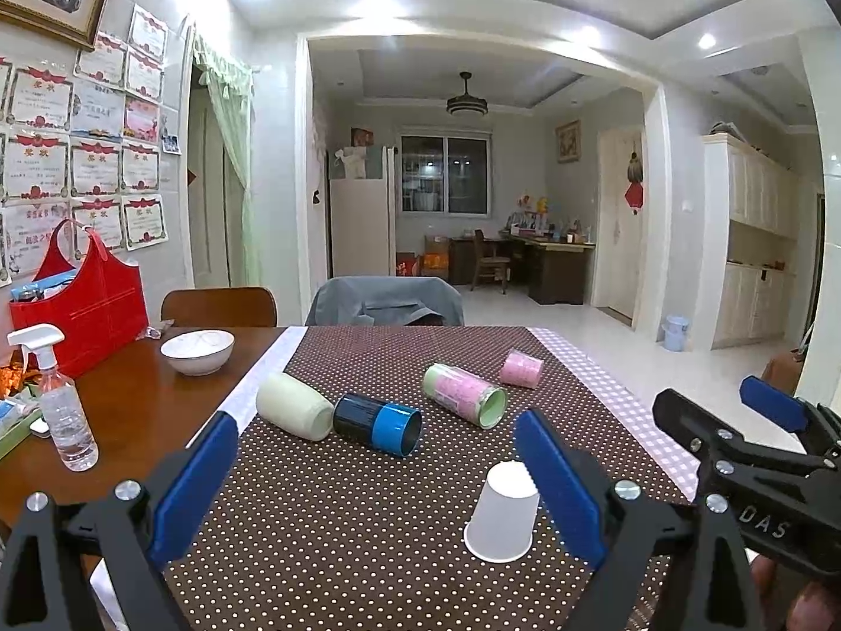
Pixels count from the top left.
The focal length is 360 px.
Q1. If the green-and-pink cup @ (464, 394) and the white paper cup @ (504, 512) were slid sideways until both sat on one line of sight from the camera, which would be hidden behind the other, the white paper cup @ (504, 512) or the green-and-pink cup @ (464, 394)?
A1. the green-and-pink cup

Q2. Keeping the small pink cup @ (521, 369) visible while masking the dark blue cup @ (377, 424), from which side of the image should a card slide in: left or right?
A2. left

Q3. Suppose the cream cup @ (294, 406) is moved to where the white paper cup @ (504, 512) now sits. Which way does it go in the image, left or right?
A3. right

